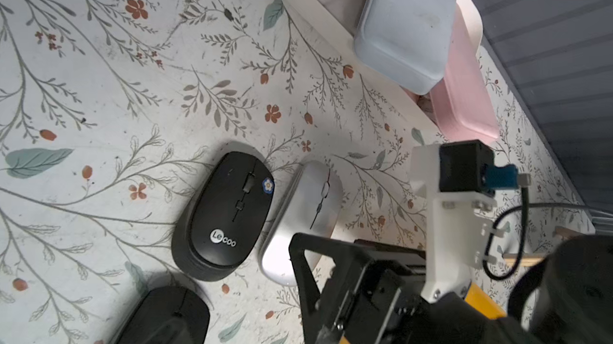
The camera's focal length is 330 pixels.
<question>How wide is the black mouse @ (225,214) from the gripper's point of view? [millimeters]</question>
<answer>58</answer>
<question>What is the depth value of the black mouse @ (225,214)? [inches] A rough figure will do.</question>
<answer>10</answer>
